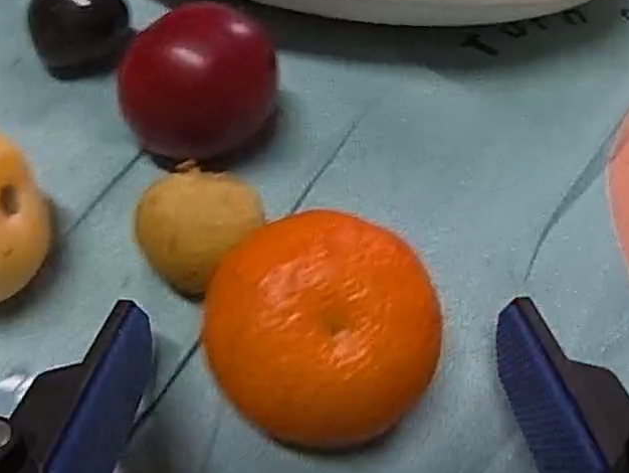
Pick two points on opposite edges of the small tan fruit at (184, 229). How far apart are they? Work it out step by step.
Physical span ≈ 2.6 cm
Endpoints: (152, 268), (231, 175)
Span in pixels = √((231 - 152)² + (268 - 175)²) = 122 px
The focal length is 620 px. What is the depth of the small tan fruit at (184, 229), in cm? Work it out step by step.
Depth = focal length × physical span / span in pixels = 620 × 2.6 / 122 = 13.2 cm
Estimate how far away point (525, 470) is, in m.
0.112
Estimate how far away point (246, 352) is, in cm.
10.0
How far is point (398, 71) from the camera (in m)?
0.180
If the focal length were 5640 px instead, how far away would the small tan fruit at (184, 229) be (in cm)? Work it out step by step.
Depth = focal length × physical span / span in pixels = 5640 × 2.6 / 122 = 120.2 cm
